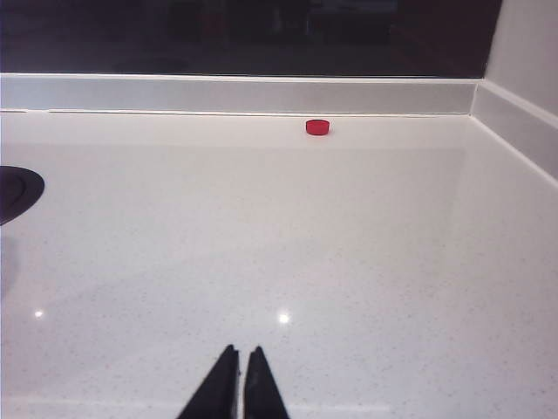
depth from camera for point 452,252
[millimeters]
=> Roughly 309 mm
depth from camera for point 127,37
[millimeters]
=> Roughly 587 mm
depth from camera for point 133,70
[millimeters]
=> Roughly 610 mm
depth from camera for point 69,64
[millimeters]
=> Roughly 604 mm
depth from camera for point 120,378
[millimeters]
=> Roughly 208 mm
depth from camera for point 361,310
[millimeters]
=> Roughly 253 mm
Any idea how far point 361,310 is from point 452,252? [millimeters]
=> Roughly 104 mm
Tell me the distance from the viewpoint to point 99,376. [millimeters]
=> Roughly 208 mm
